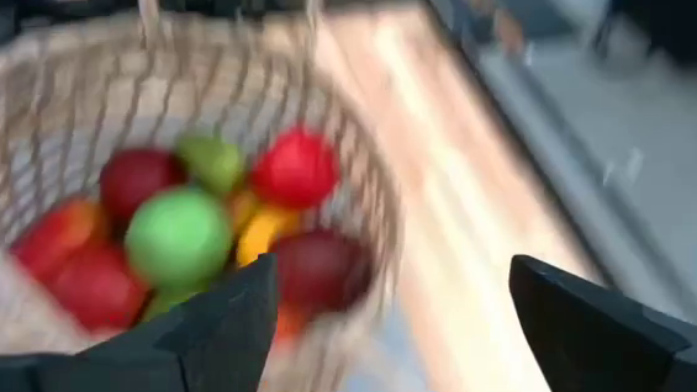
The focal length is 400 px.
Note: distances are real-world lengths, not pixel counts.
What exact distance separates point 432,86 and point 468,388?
0.418 metres

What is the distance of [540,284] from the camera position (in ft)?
0.292

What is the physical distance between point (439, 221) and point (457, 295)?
0.308 feet

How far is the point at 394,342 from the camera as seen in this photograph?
1.350ft

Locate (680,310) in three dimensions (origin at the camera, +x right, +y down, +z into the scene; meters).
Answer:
(0.490, 0.168, 0.564)

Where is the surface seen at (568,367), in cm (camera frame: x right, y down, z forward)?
(4.5, 3.6, 8.0)

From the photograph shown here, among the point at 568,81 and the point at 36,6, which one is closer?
the point at 36,6

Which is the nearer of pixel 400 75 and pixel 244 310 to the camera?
pixel 244 310

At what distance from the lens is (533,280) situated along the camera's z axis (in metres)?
0.092

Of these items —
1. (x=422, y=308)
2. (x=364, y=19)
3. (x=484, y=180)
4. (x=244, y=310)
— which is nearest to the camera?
(x=244, y=310)

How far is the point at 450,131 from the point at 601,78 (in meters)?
1.862

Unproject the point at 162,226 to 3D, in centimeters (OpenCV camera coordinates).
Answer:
(-14.1, 2.3, 30.9)

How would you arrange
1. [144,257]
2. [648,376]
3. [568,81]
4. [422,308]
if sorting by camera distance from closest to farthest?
1. [648,376]
2. [144,257]
3. [422,308]
4. [568,81]

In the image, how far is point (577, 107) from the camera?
1.827 metres

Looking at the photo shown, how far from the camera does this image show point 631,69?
79.67 inches

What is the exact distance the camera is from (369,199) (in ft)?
1.052

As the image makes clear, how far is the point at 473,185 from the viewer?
1.726ft

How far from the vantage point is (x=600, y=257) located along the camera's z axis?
1.588 ft

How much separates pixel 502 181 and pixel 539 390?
258 millimetres

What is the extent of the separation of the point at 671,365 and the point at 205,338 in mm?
71

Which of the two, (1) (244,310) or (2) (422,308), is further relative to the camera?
(2) (422,308)

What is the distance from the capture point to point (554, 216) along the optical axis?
0.519 m

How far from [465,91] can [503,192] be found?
18.0cm
